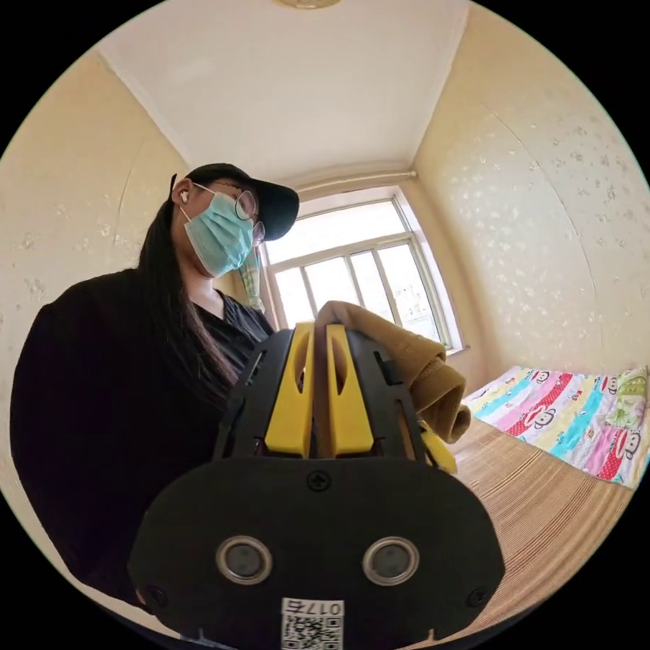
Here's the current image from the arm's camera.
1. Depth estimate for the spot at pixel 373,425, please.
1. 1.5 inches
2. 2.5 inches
2
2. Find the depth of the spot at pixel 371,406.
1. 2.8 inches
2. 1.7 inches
1
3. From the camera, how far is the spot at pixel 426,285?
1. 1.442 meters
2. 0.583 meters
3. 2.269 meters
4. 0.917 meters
3
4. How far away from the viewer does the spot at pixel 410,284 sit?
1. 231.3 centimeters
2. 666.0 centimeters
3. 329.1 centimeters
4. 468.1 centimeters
1
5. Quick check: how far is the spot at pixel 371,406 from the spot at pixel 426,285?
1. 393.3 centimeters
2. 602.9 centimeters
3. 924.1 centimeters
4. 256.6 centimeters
4
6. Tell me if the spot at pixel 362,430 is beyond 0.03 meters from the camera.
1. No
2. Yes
2
